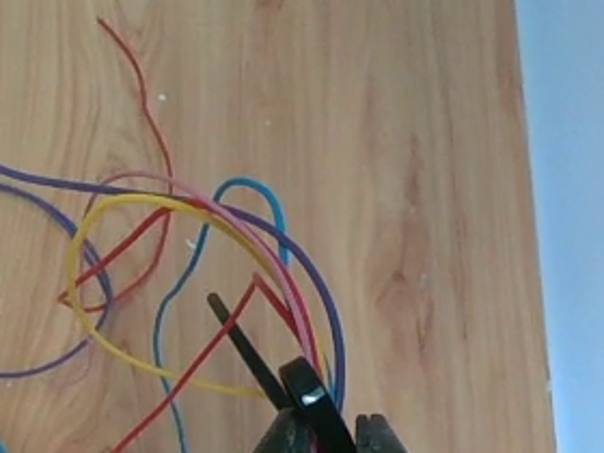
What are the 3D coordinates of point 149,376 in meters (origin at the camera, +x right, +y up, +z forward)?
(-0.060, -0.060, 0.334)

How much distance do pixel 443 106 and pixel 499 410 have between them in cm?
19.1

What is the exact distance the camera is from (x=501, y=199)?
555 millimetres

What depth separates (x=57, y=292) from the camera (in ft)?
1.034

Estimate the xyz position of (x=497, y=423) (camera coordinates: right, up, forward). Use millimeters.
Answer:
(119, -120, 496)

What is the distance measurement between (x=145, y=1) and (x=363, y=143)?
0.467 ft

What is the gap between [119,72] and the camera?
0.360 meters

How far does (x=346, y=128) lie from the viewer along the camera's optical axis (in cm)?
45.6

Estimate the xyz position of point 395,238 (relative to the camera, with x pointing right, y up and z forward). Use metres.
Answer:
(0.052, -0.007, 0.466)

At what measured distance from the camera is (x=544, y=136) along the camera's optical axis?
2.016 feet

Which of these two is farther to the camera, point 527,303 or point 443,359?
point 527,303

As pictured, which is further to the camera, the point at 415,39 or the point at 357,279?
the point at 415,39

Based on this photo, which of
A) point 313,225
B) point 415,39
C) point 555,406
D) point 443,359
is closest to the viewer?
point 313,225

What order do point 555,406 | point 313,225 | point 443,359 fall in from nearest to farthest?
point 313,225, point 443,359, point 555,406

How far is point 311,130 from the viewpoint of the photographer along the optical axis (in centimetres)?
43.7

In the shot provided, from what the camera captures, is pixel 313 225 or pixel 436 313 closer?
pixel 313 225

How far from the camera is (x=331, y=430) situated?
131mm

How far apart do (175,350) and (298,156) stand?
12.8 cm

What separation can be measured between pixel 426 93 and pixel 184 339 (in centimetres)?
24.4

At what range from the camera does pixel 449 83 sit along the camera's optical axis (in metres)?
0.540

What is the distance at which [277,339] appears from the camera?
0.387 metres

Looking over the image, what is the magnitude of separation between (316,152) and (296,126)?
1.6 cm

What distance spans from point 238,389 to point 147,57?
14.8cm
